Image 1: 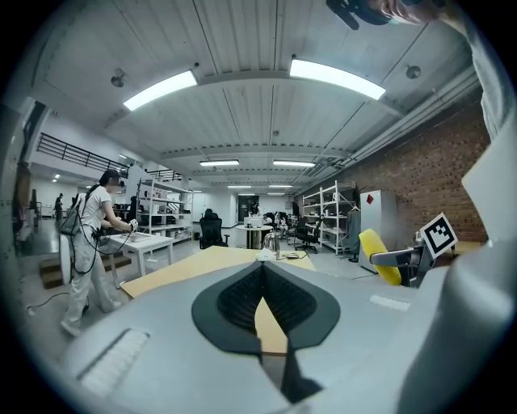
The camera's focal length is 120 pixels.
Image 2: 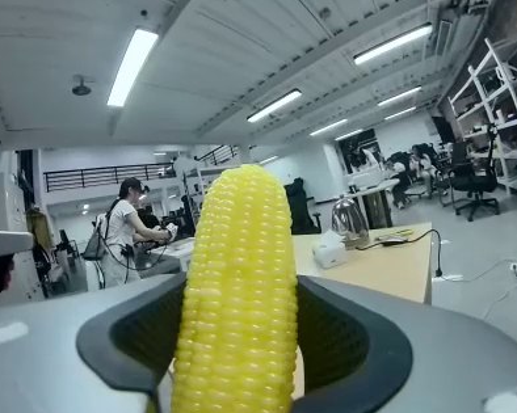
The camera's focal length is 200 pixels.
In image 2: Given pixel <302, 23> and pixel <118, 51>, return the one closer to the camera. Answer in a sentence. Of pixel <302, 23> and pixel <118, 51>, nearest the camera position is pixel <118, 51>.
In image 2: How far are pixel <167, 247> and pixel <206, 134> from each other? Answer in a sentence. Pixel <206, 134> lies at a distance from pixel <167, 247> of about 281 cm.
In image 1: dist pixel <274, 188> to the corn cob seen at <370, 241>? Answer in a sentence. The corn cob seen at <370, 241> lies at a distance from pixel <274, 188> of about 504 cm.
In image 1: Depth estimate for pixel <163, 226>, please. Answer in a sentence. Pixel <163, 226> lies at roughly 289 cm from the camera.
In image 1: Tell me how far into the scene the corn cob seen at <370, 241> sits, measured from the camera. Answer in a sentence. Measured from the camera, the corn cob seen at <370, 241> is 22 cm away.
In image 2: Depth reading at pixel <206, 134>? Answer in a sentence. The range from the camera to pixel <206, 134> is 395 cm.
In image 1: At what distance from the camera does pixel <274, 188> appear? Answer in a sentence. The photo places pixel <274, 188> at a depth of 520 cm.
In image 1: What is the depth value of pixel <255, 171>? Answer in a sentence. The camera depth at pixel <255, 171> is 461 cm.
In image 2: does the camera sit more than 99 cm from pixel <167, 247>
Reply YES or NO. YES
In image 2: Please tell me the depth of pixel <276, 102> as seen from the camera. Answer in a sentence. Pixel <276, 102> has a depth from the camera of 298 cm.
